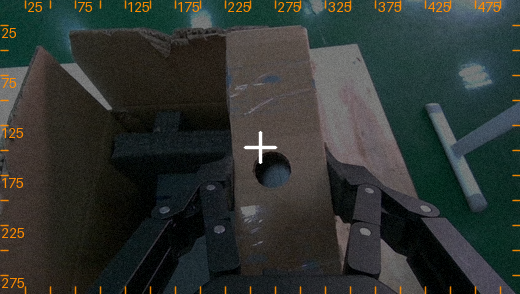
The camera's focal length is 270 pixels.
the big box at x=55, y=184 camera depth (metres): 0.32
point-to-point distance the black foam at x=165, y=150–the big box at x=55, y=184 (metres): 0.14
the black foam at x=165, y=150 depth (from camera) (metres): 0.41
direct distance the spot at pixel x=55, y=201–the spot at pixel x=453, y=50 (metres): 1.97
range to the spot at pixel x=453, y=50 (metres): 1.57
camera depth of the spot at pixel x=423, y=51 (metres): 1.55
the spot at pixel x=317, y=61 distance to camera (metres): 1.32
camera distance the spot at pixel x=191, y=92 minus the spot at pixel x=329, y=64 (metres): -0.90
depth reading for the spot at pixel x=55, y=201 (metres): 0.32
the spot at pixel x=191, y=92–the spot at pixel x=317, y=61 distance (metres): 1.04
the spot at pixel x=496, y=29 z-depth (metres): 1.64
